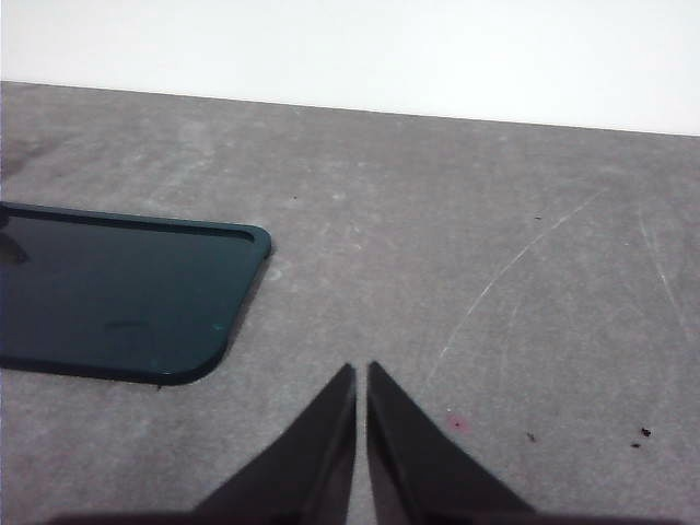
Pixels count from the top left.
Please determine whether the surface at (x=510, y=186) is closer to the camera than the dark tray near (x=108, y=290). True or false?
false
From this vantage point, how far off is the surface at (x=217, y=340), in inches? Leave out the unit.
11.3
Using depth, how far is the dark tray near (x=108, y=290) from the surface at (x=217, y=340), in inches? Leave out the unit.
3.7
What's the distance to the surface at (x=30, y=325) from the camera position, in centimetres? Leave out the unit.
29.3
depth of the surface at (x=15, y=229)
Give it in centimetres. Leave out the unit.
38.2
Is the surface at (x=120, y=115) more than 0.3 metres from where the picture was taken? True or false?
true
